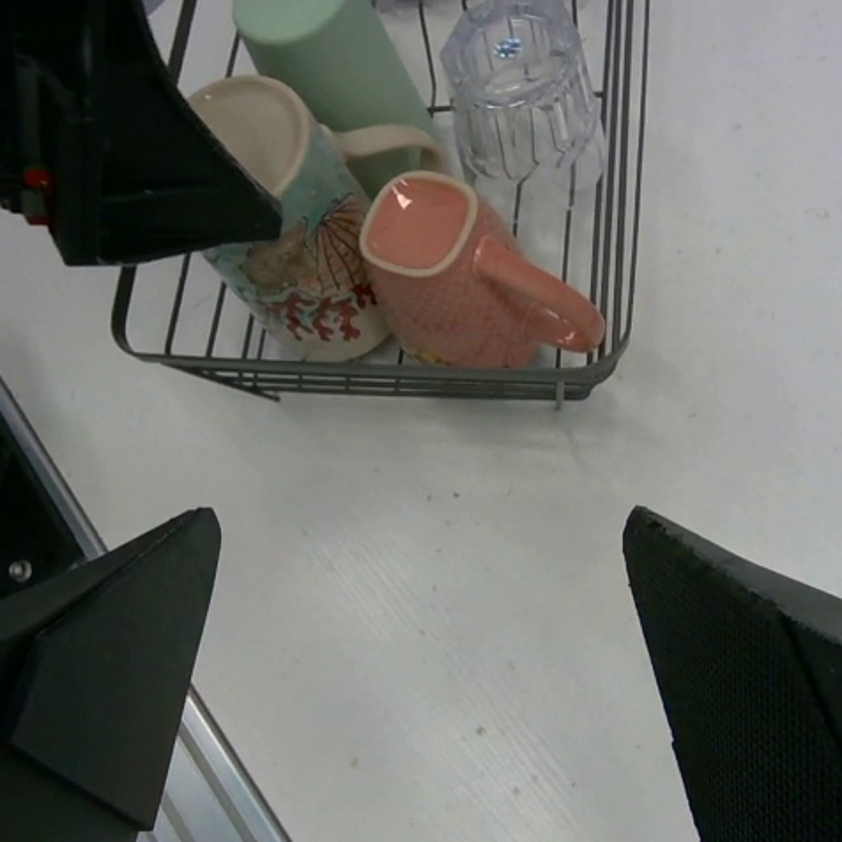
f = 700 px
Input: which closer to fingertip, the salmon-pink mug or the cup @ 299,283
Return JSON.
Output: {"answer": "salmon-pink mug"}
